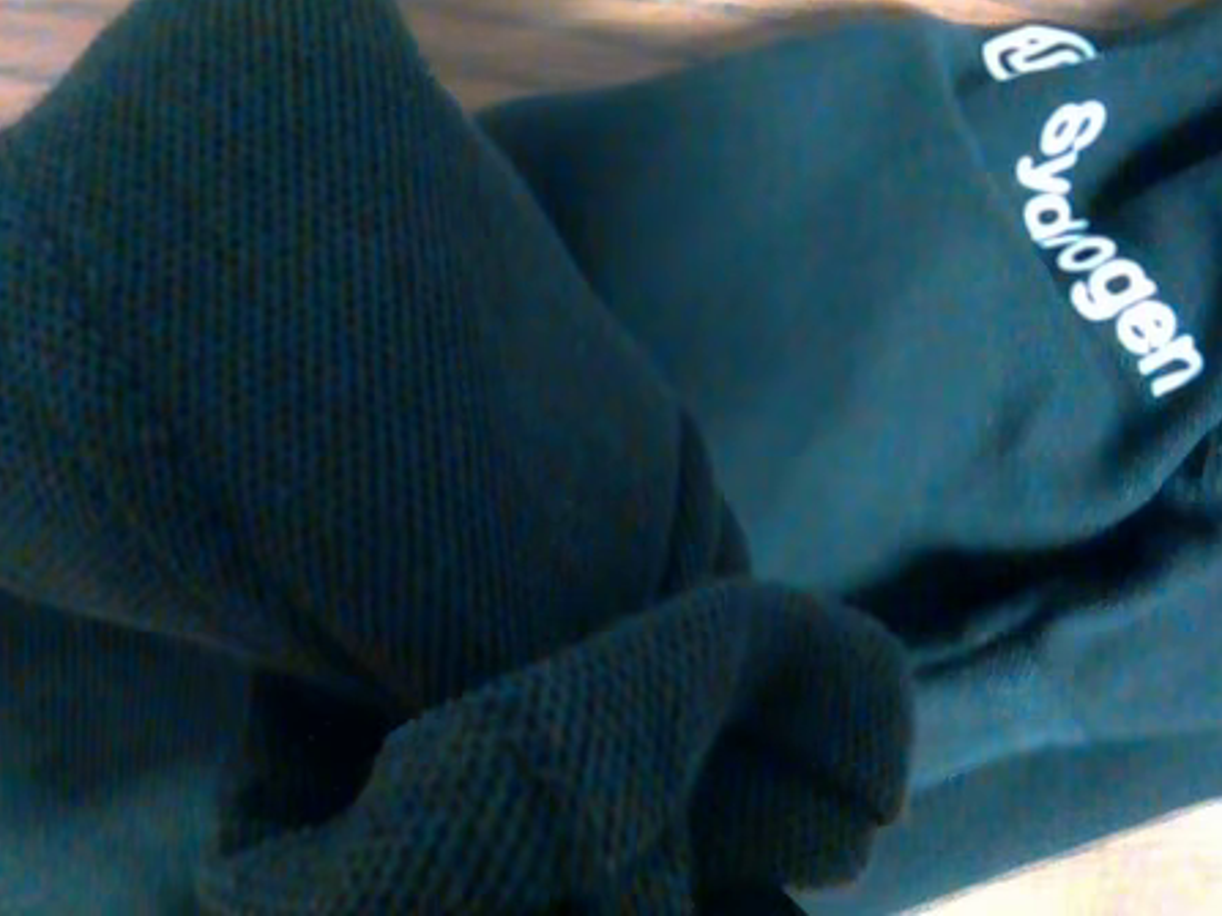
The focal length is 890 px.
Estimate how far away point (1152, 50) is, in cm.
15.8
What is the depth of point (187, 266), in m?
0.076
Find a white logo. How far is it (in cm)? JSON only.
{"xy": [1032, 50], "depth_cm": 16.2}
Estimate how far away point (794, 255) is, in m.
0.153
